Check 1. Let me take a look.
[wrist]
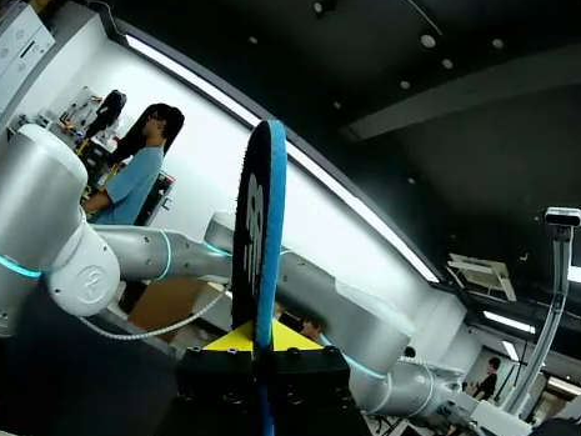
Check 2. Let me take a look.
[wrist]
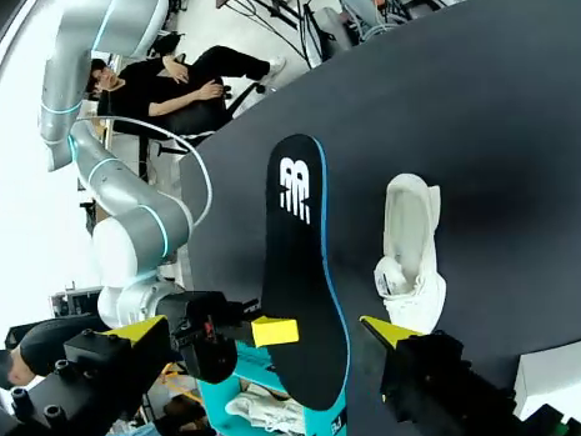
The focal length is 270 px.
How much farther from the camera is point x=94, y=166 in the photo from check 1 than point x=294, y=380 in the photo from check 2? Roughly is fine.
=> 6 feet
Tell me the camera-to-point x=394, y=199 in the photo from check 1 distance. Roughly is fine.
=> about 12 feet
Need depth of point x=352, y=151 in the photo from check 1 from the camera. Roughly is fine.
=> about 11 feet
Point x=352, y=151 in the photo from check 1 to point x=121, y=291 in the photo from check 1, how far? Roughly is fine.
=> about 11 feet
